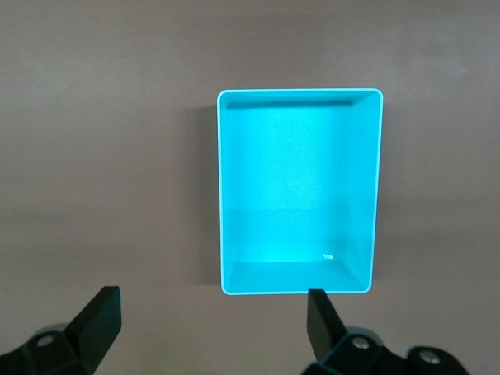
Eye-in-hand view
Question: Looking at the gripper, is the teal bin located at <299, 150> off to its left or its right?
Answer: Hmm, right.

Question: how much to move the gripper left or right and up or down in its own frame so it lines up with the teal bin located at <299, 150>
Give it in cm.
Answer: Shift 12.2 centimetres to the right and 6.2 centimetres up.

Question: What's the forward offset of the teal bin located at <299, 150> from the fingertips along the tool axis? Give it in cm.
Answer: Close to 40.8 centimetres.

